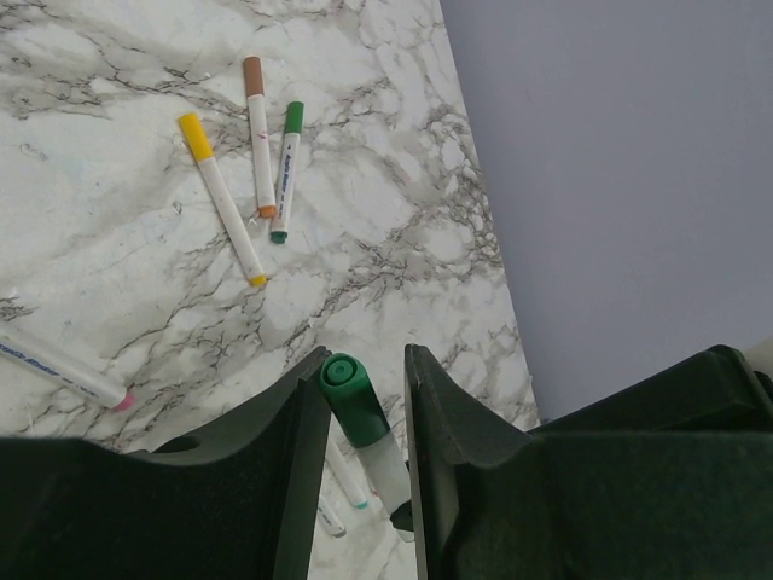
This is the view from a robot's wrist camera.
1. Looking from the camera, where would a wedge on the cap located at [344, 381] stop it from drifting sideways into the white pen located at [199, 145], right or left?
left
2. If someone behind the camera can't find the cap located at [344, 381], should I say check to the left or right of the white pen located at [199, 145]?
right
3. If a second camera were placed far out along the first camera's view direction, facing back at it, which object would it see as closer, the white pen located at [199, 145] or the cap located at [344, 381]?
the white pen
